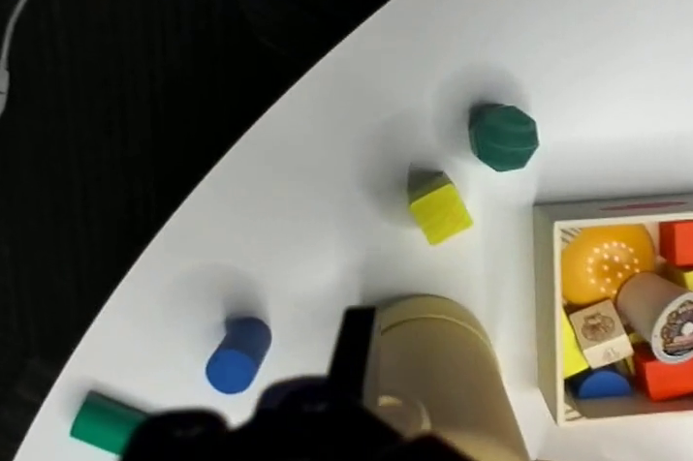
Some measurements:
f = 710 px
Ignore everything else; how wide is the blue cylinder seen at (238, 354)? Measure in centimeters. 2.8 centimeters
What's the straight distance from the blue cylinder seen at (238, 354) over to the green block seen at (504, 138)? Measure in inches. 8.0 inches
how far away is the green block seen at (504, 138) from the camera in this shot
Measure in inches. 16.6 inches
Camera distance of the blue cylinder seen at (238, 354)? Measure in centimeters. 42.5 centimeters
